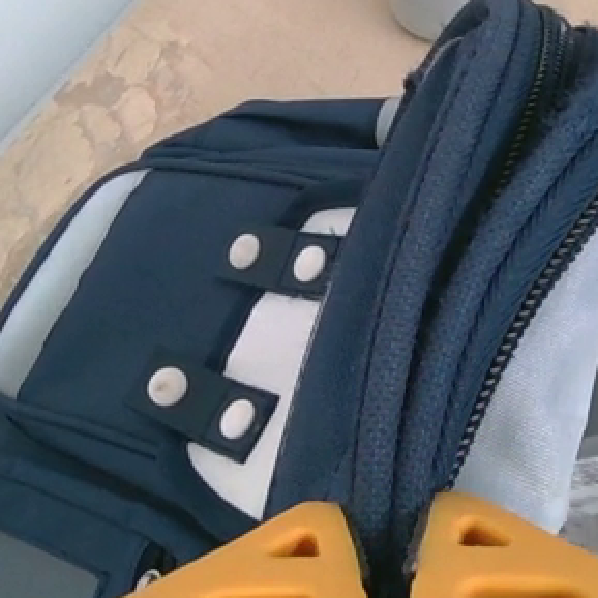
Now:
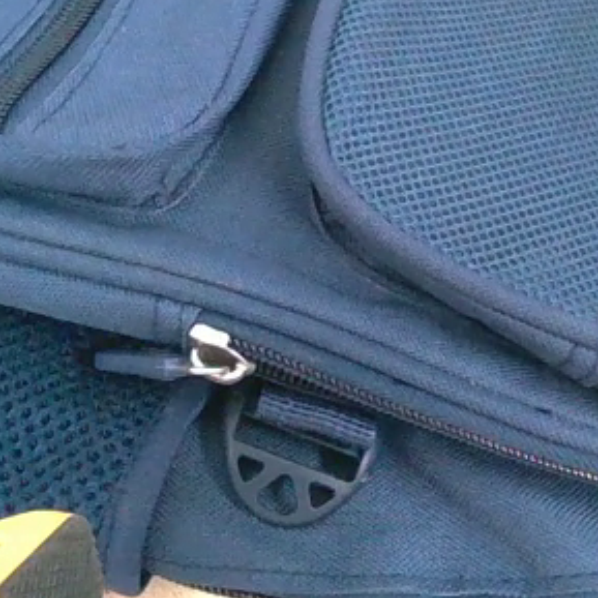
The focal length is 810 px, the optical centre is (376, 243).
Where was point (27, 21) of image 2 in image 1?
out of view
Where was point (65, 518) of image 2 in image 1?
on the gripper
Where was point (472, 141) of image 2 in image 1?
out of view
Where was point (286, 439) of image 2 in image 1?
out of view
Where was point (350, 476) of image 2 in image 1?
out of view
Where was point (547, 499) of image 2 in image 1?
out of view
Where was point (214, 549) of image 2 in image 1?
out of view
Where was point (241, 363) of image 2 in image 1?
out of view
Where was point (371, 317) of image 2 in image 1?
out of view
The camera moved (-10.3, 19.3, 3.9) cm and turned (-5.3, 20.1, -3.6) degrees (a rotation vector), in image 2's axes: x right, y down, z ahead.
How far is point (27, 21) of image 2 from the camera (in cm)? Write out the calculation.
In image 1: out of view, so can't triangulate
Depth by eye ~ 16.7 cm
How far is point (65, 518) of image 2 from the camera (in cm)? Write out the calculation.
In image 1: it moves with the camera, so can't triangulate
Depth by eye ~ 8.7 cm
